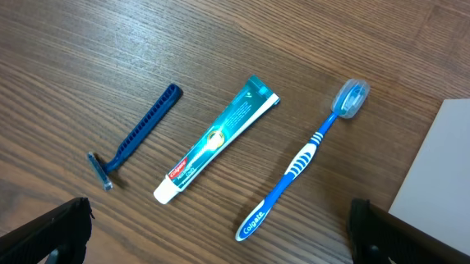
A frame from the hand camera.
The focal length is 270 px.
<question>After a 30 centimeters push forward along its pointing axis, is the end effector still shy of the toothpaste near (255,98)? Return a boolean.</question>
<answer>false</answer>
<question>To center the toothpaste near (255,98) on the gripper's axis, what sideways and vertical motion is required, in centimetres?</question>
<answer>It's 3.3 centimeters right and 2.1 centimeters down in the gripper's frame.</answer>
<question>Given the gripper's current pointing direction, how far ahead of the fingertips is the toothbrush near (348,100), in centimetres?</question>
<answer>Around 14.6 centimeters forward.</answer>
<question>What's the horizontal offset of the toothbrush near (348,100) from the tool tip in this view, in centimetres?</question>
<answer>11.3 centimeters right.</answer>
